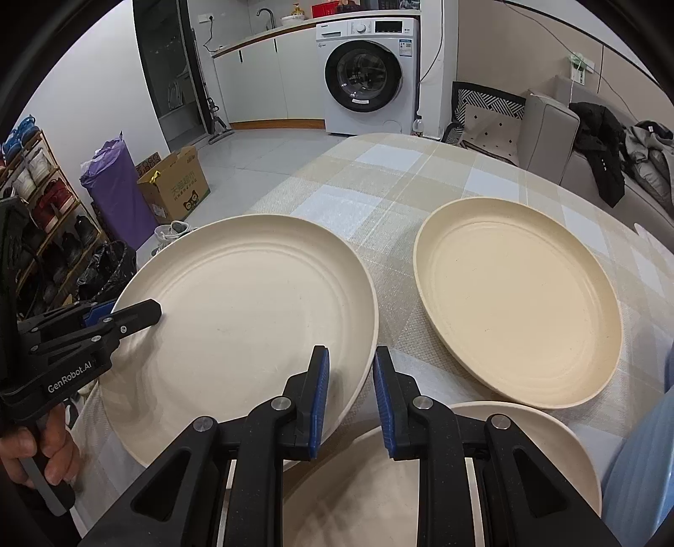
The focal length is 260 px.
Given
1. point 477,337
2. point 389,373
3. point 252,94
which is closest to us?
point 389,373

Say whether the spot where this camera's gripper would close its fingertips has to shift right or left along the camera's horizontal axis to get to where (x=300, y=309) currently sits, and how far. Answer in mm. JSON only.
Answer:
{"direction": "left", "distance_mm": 32}

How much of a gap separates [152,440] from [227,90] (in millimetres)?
2810

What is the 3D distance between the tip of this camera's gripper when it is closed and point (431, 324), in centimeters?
5.9

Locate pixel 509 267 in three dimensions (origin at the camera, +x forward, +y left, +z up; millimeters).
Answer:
(196, -142, 19)

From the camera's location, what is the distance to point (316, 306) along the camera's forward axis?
6.46 inches

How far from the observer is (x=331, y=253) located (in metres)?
0.177

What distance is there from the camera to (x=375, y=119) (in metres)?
1.429

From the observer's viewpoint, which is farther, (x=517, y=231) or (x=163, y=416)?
(x=517, y=231)

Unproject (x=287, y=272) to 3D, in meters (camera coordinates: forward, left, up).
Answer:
(0.184, 0.045, 0.013)

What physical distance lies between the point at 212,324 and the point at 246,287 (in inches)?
1.46

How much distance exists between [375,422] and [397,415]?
78mm

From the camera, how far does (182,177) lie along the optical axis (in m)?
1.041

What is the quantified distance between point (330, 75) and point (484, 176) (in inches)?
62.04

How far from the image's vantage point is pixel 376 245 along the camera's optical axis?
22.2 cm

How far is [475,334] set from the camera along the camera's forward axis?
16.3 cm

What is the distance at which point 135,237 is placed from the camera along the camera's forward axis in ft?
3.310

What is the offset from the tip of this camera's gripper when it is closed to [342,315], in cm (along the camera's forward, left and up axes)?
(2.6, 0.5, 2.1)

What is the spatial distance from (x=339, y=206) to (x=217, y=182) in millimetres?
1580

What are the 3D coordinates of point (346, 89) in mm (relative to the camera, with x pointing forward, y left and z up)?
(1308, 17, 1301)

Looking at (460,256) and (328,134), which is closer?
(460,256)

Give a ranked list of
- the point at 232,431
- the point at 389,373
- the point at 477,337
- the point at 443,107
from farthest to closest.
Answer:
the point at 443,107
the point at 477,337
the point at 389,373
the point at 232,431

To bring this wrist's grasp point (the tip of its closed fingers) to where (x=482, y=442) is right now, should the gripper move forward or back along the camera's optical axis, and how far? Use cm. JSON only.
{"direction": "back", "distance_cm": 7.1}

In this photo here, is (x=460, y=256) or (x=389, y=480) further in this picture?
(x=460, y=256)

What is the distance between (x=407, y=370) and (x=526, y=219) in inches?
8.21

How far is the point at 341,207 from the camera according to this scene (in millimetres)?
260

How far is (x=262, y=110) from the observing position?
1.824 m
